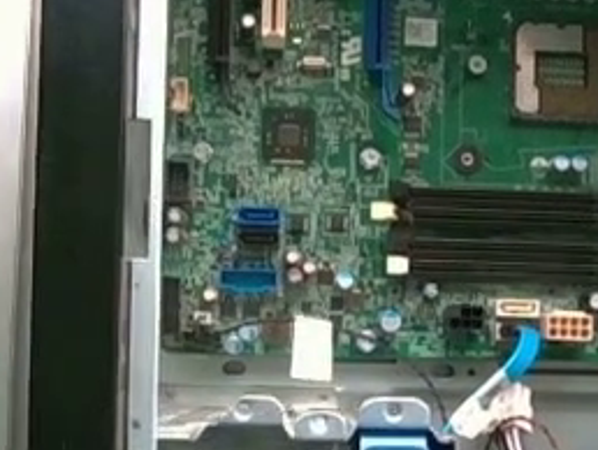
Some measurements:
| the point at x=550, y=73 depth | 38 centimetres |
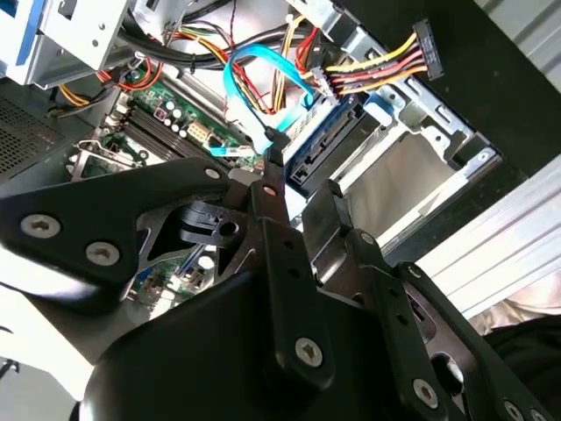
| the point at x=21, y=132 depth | 31 centimetres |
